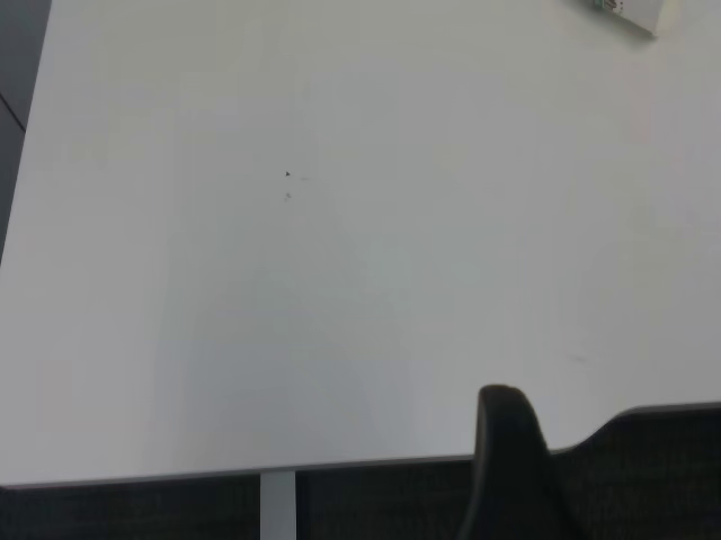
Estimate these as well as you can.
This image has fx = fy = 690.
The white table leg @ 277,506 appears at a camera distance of 1286 millimetres.
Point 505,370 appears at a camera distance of 497 millimetres.
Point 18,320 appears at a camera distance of 518 millimetres.
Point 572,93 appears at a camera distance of 607 millimetres.
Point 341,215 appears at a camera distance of 556 millimetres.
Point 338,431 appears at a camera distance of 479 millimetres.
